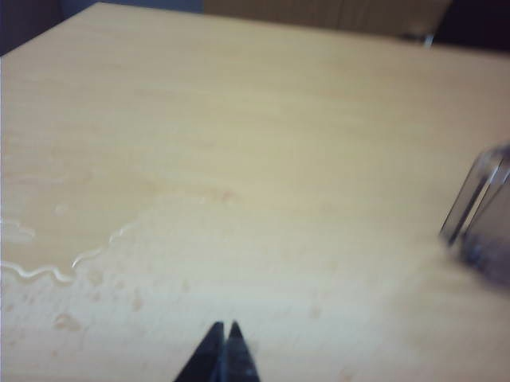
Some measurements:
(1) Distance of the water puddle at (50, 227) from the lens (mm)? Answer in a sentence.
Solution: Measured from the camera, the water puddle at (50, 227) is 286 millimetres away.
